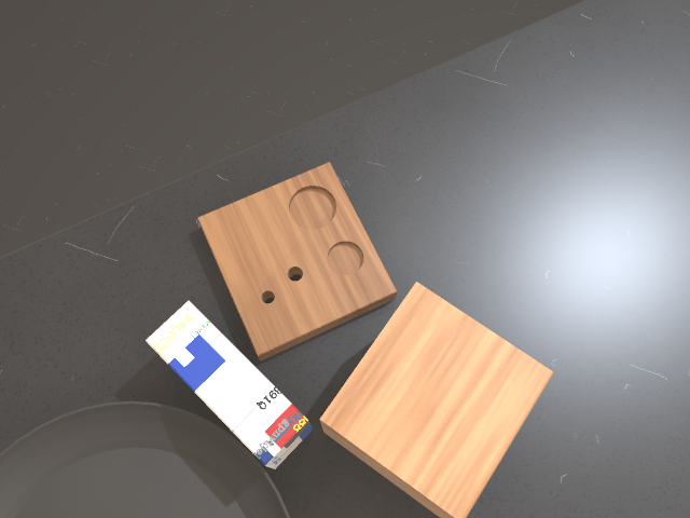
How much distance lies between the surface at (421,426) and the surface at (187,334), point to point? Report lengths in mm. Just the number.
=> 114
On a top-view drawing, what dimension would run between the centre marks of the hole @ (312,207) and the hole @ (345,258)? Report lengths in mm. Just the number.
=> 34
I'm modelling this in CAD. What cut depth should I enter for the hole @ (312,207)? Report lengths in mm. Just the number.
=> 4
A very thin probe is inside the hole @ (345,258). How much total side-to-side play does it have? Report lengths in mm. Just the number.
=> 19
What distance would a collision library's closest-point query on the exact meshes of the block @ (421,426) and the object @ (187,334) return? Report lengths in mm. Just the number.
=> 6
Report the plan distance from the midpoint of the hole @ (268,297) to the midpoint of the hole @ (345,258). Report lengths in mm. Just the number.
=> 46
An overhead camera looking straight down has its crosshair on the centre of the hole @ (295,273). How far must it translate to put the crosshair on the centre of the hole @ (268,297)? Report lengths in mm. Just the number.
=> 19
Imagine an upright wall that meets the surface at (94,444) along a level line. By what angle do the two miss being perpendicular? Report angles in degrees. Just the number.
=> 33
